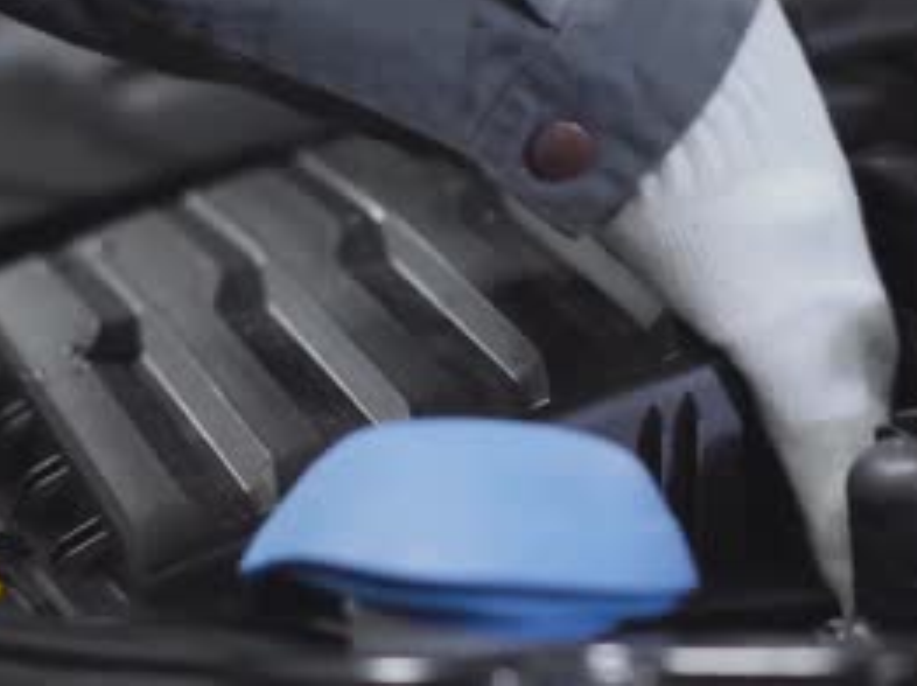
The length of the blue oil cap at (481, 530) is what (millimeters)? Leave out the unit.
104
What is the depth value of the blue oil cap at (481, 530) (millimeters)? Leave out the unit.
713
